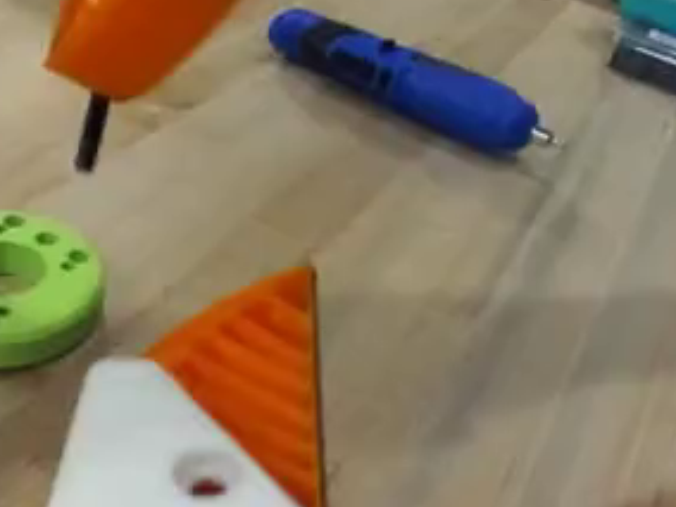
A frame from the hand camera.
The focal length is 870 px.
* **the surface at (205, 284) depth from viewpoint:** 43.1 centimeters
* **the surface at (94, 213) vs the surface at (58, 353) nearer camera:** the surface at (58, 353)
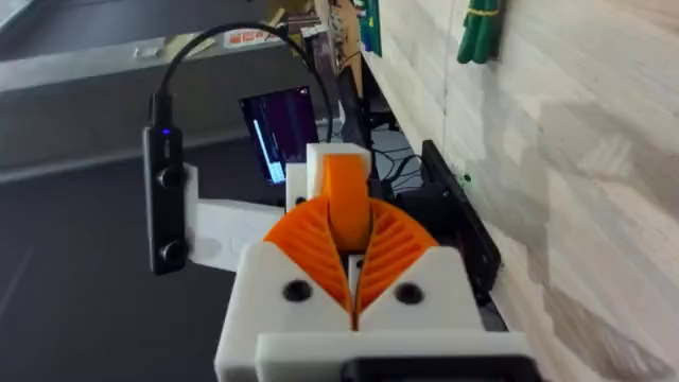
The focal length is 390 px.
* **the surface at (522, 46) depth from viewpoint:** 28.2 centimeters
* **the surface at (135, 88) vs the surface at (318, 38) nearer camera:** the surface at (318, 38)
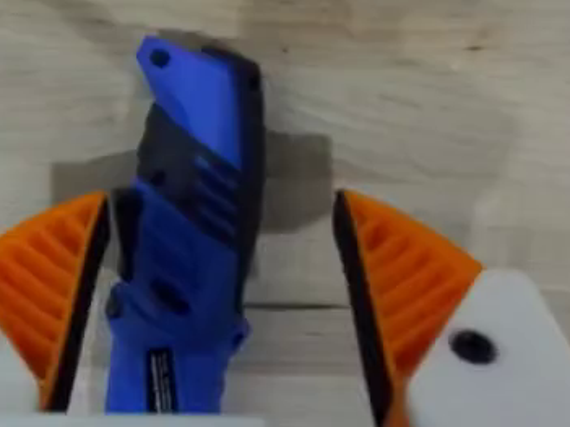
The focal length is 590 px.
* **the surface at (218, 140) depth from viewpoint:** 20.3 centimeters
